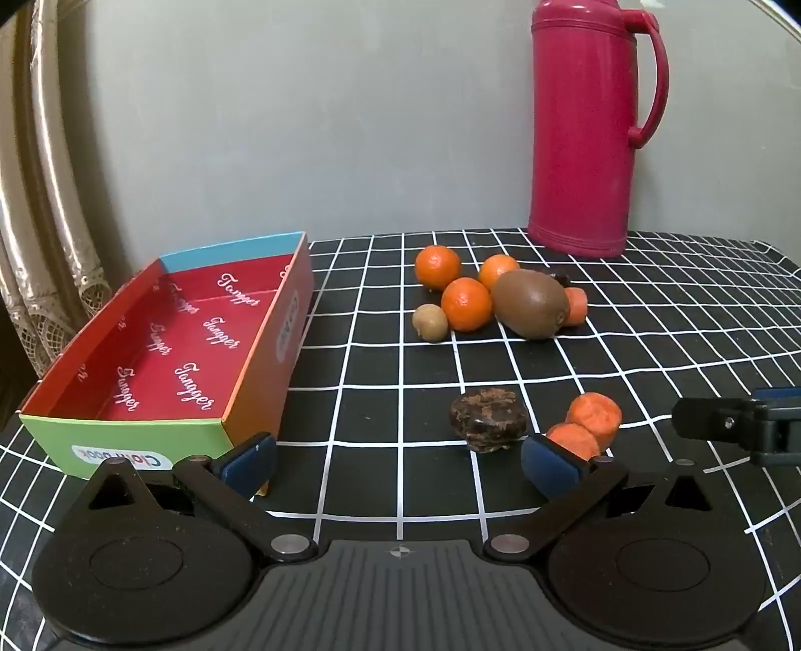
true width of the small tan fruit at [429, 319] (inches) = 1
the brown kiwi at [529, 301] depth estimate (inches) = 10
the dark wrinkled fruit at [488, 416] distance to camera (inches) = 7
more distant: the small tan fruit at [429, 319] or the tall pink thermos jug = tall pink thermos jug
